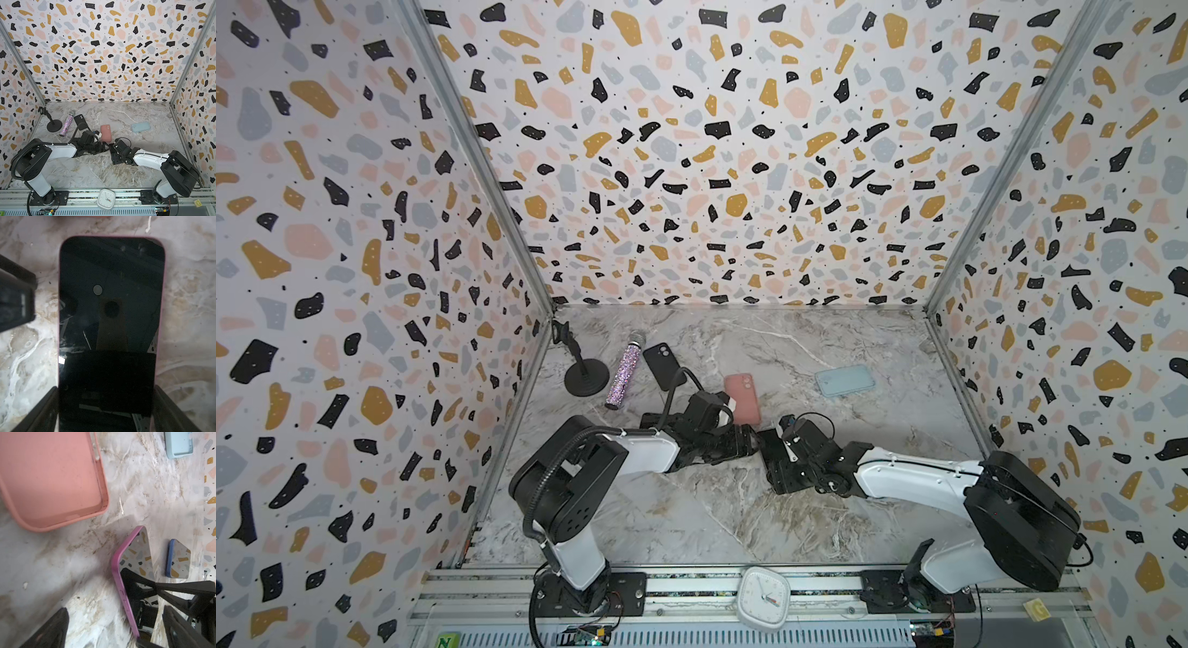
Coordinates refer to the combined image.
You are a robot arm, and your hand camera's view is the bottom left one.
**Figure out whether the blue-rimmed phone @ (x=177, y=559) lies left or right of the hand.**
Right

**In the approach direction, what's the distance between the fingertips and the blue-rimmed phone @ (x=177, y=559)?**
14.5cm

